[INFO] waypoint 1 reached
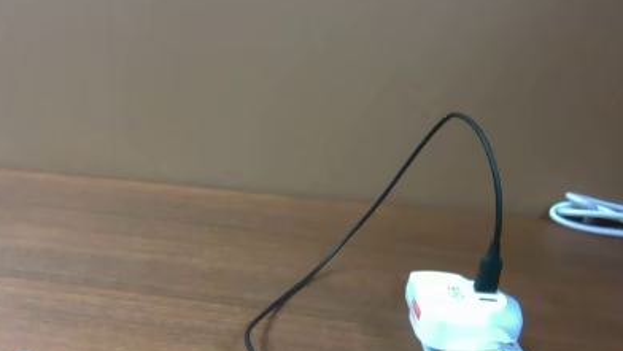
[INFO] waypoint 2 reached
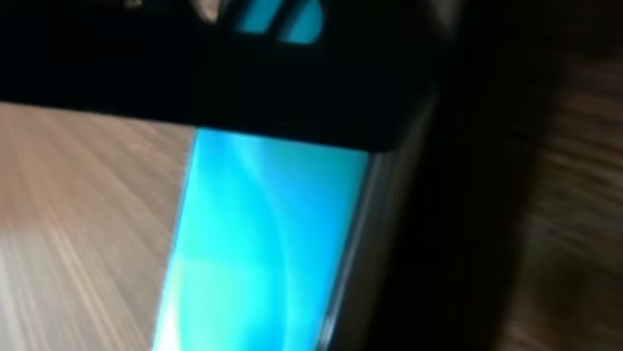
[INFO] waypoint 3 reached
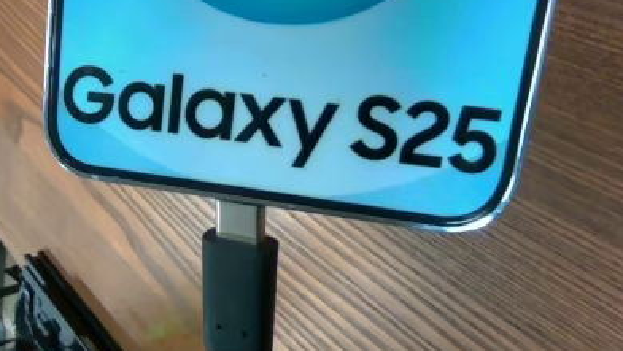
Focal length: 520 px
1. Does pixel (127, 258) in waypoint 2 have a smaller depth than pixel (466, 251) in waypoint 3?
Yes.
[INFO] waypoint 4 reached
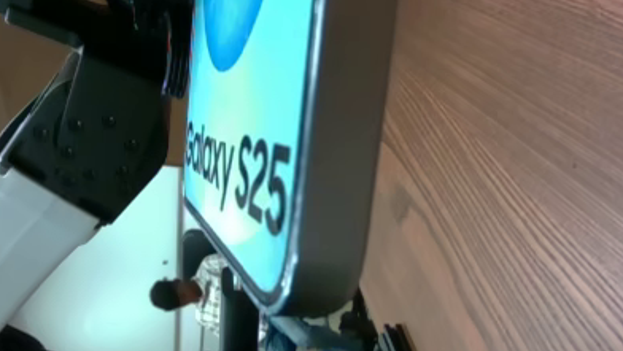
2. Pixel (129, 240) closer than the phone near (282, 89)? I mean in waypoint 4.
No.
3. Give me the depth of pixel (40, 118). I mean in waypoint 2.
28.9cm.
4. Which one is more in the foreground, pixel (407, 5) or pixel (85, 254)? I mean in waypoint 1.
Pixel (85, 254).
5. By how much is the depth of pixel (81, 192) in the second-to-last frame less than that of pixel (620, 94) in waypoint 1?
18.6cm.
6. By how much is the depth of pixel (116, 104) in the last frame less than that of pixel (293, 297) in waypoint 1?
22.7cm.
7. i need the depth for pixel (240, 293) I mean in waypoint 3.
8.9cm.
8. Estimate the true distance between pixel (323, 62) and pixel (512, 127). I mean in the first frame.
22.2cm.
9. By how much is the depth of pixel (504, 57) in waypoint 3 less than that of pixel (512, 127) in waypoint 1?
53.6cm.
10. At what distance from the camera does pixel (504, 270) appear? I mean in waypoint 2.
7.5cm.
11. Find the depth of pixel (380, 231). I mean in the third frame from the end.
7.3cm.
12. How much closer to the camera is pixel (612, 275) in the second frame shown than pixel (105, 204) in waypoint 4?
16.5cm.
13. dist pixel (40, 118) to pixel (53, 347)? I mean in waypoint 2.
13.3cm.
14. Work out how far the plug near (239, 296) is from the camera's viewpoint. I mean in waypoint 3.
8.9cm.
